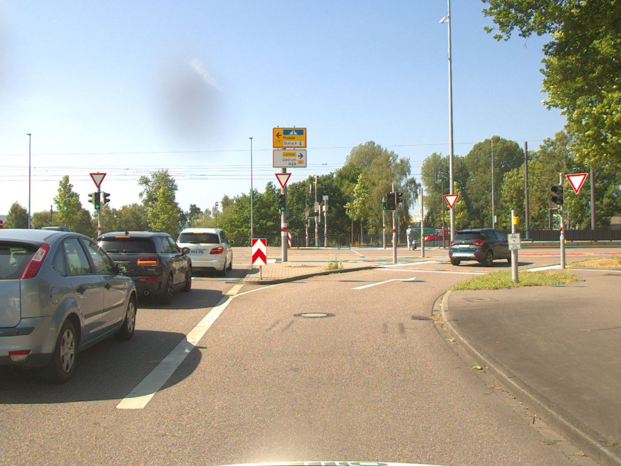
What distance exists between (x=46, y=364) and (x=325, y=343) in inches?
153

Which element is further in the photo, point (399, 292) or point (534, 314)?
point (399, 292)

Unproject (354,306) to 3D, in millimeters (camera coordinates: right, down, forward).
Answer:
(903, 1428, 12757)

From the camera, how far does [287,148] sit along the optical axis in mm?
30504

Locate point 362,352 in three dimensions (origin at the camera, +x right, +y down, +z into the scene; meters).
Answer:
(0.66, 1.45, 7.97)

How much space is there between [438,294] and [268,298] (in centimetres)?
418

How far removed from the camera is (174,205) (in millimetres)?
73989

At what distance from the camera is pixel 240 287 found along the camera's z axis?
17.0 meters

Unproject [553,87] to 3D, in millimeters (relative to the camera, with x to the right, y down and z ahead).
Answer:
(4693, -2677, 12124)

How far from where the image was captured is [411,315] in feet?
37.3

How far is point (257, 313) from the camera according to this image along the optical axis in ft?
38.6

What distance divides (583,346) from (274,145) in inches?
950

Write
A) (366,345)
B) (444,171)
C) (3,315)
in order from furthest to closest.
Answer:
(444,171)
(366,345)
(3,315)

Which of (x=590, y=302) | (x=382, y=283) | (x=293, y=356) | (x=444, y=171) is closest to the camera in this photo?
(x=293, y=356)

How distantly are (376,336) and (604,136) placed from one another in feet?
72.4

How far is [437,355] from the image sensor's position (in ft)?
25.8

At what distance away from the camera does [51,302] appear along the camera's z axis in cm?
589

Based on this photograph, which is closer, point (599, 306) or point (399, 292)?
point (599, 306)

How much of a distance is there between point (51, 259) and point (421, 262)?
80.0 ft

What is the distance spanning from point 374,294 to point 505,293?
316 centimetres

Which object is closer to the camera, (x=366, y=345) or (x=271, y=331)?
(x=366, y=345)

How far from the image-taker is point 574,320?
9451 millimetres

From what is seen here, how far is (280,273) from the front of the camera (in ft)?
68.0
